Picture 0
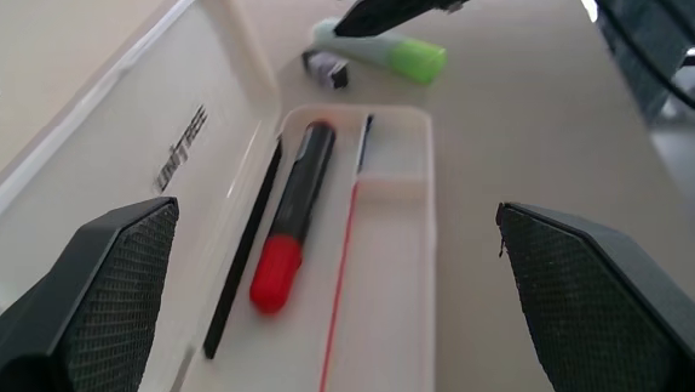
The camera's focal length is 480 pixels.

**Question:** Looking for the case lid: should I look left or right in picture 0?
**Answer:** left

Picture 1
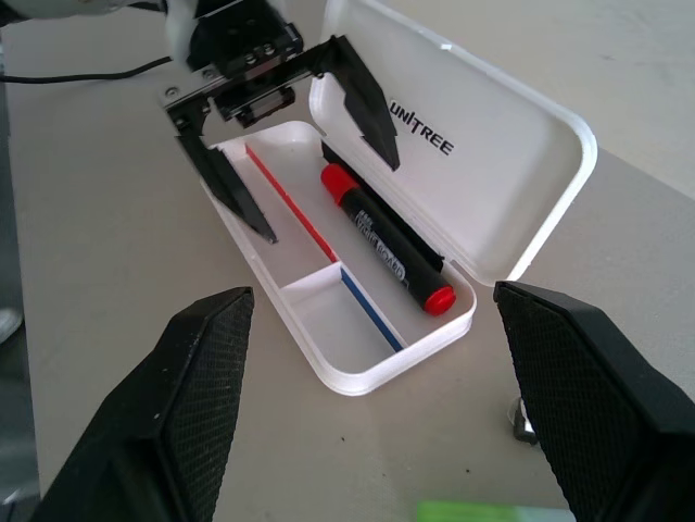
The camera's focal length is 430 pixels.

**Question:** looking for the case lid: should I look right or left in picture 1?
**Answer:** right

